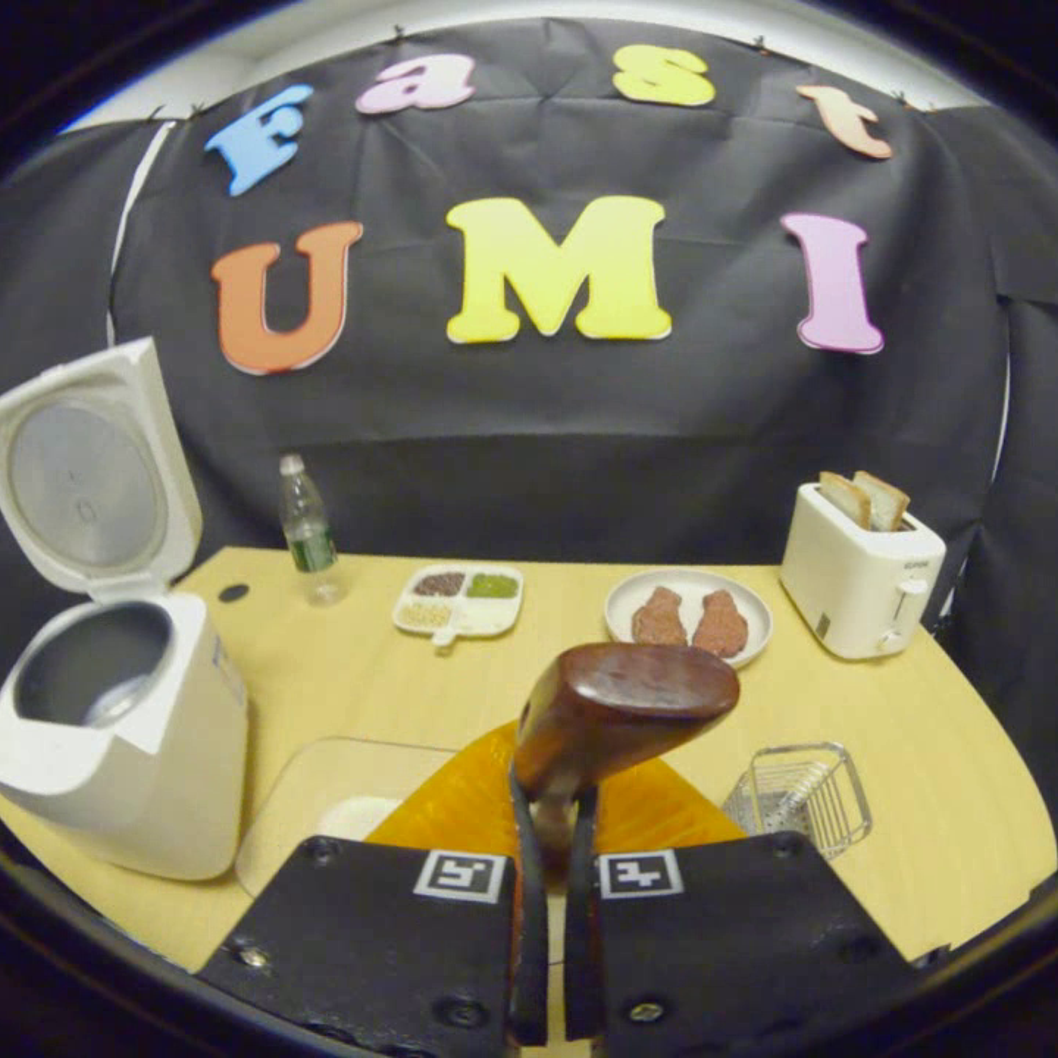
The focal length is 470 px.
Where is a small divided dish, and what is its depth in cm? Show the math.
Location: (462, 597)
Endpoints: (396, 606), (520, 606)
Apparent size = 520 - 396 = 124 px
True size: about 16.5 cm
Distance = focal length * true size / apparent size = 470 * 16.5 / 124 = 62.5 cm
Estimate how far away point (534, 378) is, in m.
0.71
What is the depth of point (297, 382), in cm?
71.6
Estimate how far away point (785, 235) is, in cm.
57.2
